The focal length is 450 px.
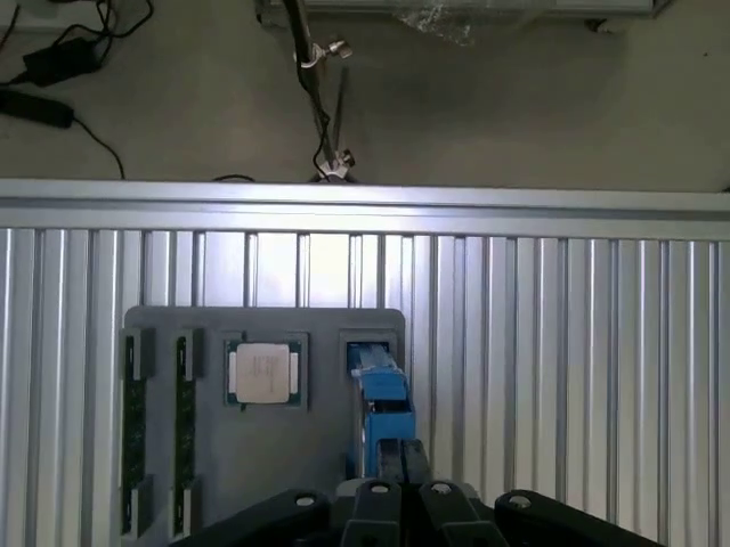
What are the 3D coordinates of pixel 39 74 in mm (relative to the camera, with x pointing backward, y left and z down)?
(-1140, 834, -525)

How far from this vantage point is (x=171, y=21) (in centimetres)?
117.1

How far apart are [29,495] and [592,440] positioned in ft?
1.388

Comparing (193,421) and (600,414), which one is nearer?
(193,421)

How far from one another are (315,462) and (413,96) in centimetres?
107.7

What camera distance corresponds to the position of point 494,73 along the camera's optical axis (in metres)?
1.204

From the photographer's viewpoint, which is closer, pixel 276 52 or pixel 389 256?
pixel 389 256

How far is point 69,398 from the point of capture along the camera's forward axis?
0.330 metres

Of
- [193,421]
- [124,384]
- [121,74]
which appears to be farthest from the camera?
[121,74]

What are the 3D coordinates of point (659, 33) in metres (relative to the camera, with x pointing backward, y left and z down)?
(-1.239, -0.825, -0.685)

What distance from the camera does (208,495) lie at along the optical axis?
0.321 meters

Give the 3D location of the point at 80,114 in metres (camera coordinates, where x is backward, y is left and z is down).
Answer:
(-1.153, 0.737, -0.427)

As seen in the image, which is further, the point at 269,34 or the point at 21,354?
the point at 269,34

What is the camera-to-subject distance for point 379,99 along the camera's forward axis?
118.6 cm

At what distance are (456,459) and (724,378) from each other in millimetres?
218

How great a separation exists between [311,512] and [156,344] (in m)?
0.262

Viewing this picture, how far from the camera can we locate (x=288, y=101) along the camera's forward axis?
117.8cm

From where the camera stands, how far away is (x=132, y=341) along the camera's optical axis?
303 mm

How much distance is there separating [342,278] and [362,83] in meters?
0.994

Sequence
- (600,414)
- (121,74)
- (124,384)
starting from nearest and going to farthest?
(124,384) < (600,414) < (121,74)

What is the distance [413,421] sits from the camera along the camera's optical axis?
0.178 m

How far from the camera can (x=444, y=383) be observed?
33.7cm

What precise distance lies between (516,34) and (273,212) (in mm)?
1175
